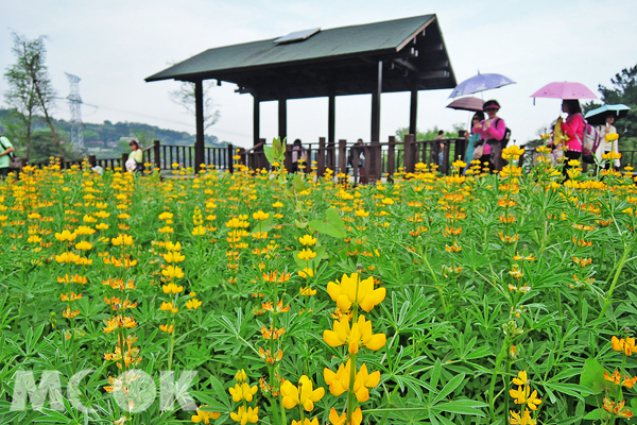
**Teleop here, how wide is the backpack @ (x=589, y=138) so I can set the jaws? In feet, please.**
0.9 ft

**what depth is the backpack @ (x=589, y=138) at
In feet, please.**
15.8 ft

**What is the maximum extent of the backpack @ (x=589, y=138)? In feet, please.**
1.5 ft

